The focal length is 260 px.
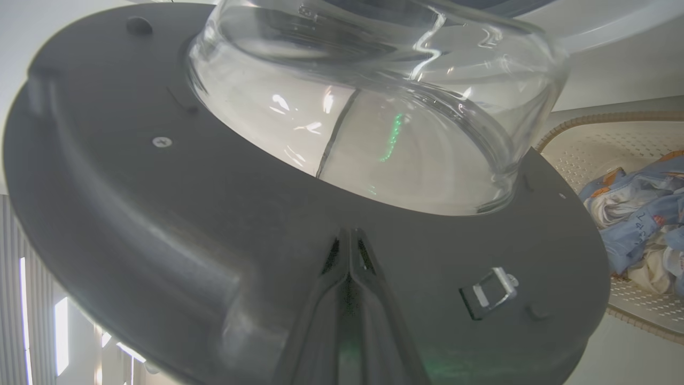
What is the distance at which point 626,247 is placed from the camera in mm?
331
